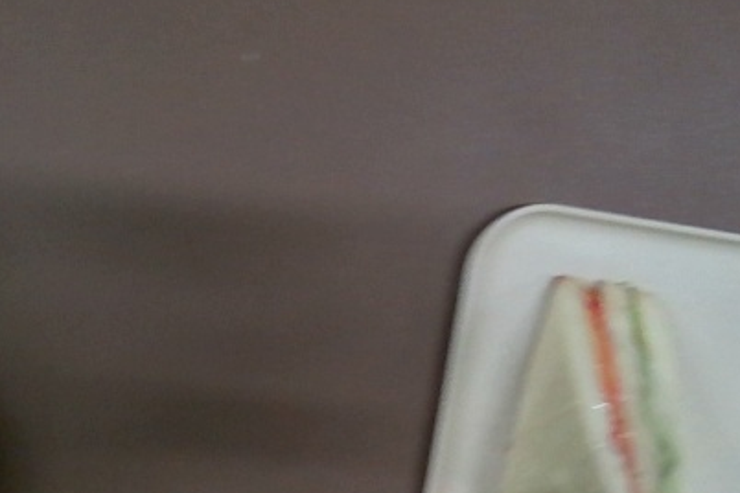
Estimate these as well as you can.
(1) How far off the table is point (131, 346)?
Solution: 0.0 centimeters
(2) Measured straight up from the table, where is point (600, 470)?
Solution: 7.3 centimeters
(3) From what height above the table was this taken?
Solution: 33.7 centimeters
